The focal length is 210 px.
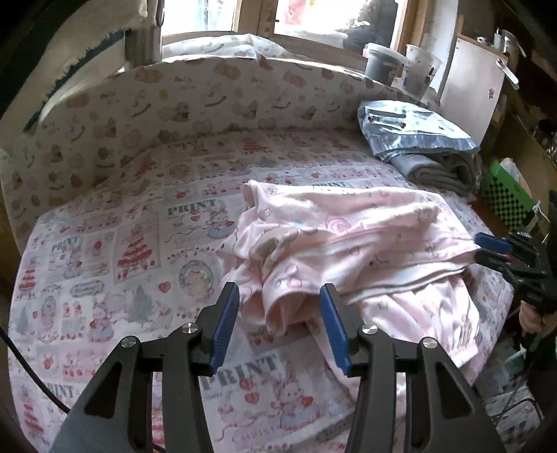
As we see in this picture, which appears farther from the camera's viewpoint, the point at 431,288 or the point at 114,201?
the point at 114,201

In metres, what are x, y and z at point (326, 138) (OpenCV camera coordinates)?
(0.099, -0.188, 0.392)

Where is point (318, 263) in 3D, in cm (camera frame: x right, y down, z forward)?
(2.6, 2.0, 13.6)

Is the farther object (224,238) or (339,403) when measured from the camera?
(224,238)

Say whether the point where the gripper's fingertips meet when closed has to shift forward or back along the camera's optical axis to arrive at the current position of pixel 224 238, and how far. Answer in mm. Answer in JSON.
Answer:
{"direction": "forward", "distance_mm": 58}

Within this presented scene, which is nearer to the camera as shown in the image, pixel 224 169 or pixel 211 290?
pixel 211 290

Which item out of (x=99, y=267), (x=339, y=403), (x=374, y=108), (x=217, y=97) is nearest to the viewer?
(x=339, y=403)

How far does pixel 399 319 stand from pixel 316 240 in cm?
8.6

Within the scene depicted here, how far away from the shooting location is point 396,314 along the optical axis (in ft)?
0.43

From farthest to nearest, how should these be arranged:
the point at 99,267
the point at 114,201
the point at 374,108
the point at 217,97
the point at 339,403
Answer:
the point at 374,108 > the point at 217,97 > the point at 114,201 > the point at 99,267 > the point at 339,403

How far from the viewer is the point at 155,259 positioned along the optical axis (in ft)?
0.54

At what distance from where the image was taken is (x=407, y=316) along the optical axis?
127mm

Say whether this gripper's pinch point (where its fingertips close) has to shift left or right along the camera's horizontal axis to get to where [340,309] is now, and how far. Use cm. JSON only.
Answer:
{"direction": "right", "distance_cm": 2.9}

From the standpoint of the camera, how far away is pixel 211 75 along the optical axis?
0.855 ft

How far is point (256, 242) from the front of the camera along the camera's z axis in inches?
5.48

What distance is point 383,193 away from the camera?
0.20 meters

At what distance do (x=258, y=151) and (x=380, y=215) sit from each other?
211 mm

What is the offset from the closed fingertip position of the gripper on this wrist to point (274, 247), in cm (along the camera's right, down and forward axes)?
(-0.2, -2.6, 0.5)

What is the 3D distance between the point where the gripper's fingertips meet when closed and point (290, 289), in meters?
0.01

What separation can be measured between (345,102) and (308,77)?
0.12 metres

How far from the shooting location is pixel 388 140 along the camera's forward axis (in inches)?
13.84

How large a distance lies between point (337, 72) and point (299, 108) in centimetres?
11.7

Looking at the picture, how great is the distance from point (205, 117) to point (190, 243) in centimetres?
24.7

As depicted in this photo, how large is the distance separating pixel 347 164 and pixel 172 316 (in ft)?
1.06

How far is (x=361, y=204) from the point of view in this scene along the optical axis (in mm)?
190

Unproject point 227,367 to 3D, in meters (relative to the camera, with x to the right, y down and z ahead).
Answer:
(-0.033, 0.087, 0.117)

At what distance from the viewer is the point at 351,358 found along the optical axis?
0.209ft
